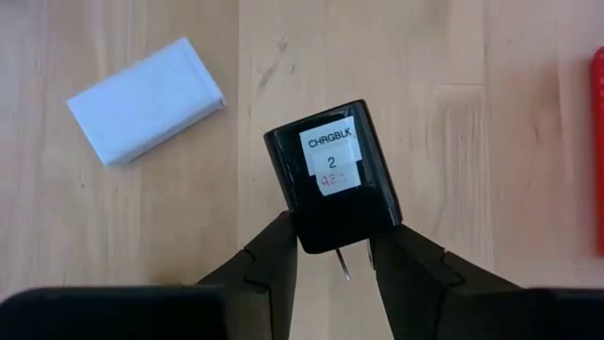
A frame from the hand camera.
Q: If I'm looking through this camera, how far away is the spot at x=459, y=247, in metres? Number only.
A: 0.17
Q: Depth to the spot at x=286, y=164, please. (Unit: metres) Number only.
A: 0.09
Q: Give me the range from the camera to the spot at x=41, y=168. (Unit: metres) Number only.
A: 0.15
